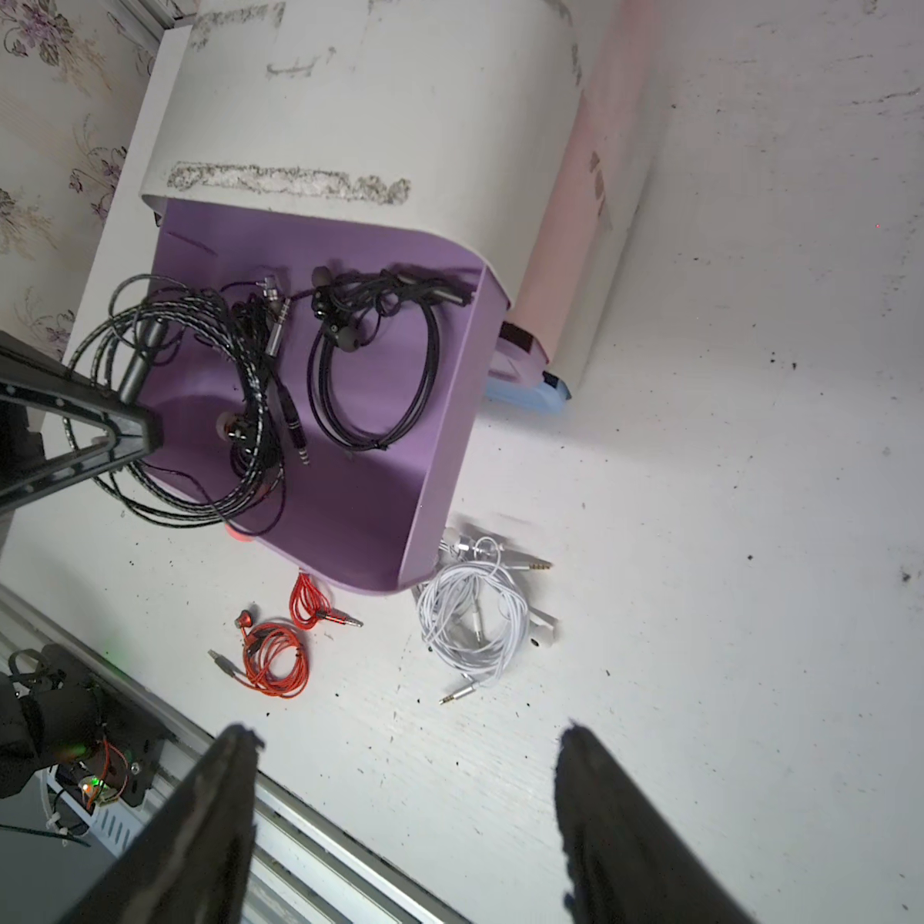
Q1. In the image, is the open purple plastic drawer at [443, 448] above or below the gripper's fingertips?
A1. Above.

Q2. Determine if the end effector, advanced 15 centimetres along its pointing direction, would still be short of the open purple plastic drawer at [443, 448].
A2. Nope.

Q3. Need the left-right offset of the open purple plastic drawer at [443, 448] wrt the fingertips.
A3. Right: 17 millimetres.

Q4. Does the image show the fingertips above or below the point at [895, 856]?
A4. Above.

